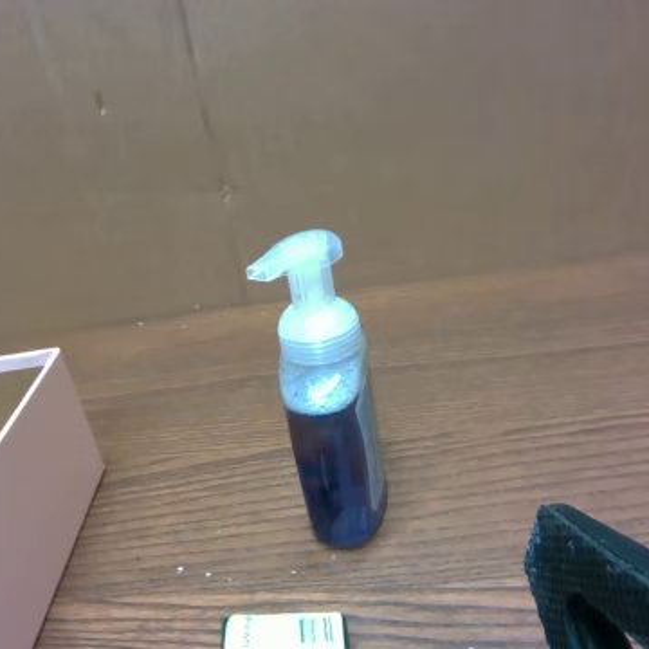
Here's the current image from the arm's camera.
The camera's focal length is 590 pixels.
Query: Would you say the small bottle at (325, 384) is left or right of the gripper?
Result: right
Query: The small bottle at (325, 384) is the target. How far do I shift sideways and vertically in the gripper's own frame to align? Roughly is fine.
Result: 4 cm to the right, then 7 cm down
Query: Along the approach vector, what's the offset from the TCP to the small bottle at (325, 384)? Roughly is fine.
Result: 17 cm
